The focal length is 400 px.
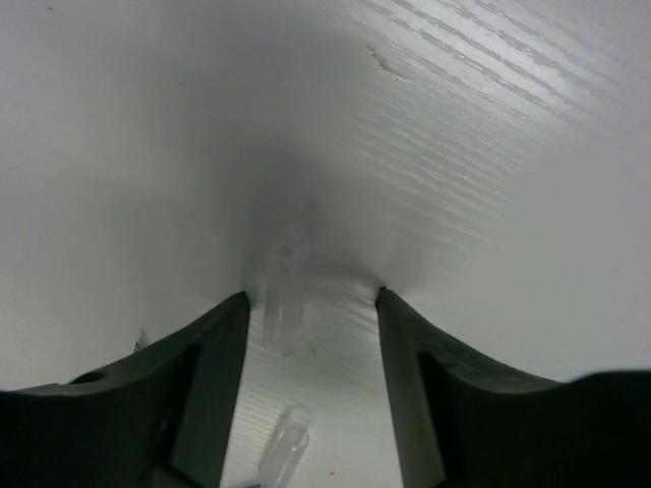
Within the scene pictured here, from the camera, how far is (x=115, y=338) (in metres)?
0.159

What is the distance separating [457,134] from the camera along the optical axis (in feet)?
0.404

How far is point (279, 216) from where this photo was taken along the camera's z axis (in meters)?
0.136

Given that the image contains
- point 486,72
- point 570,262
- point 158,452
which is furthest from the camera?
point 570,262

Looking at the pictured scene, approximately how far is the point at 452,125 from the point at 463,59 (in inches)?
0.73

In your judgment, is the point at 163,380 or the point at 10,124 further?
the point at 10,124

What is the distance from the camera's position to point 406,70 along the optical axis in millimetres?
116

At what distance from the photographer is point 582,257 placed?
141mm

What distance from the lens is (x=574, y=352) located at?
0.524 feet

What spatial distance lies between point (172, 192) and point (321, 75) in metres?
0.061

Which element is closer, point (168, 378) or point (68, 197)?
point (168, 378)

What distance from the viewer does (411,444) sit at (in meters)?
0.096

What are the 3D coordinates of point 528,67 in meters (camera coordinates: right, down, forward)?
(0.058, -0.052, 0.115)

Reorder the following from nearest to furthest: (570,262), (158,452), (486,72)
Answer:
(158,452), (486,72), (570,262)

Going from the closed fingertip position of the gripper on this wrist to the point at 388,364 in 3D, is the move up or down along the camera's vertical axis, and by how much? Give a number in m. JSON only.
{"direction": "down", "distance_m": 0.019}

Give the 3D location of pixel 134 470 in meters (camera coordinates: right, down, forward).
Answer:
(-0.032, 0.037, 0.066)

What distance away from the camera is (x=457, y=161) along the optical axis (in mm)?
127

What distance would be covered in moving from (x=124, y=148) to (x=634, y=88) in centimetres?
15.6

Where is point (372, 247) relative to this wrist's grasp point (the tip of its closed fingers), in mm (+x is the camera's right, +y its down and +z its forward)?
(21, -19, -9)

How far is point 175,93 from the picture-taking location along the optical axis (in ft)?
0.391

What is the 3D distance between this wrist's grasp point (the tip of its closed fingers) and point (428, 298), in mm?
43

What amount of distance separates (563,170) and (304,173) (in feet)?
0.272

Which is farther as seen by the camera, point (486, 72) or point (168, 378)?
point (486, 72)

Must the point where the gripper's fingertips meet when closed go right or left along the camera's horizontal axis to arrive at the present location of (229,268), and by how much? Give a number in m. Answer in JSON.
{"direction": "left", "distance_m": 0.030}

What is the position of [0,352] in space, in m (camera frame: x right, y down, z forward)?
(-0.135, 0.043, 0.163)

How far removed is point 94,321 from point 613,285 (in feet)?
0.647

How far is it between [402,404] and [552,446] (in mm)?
68
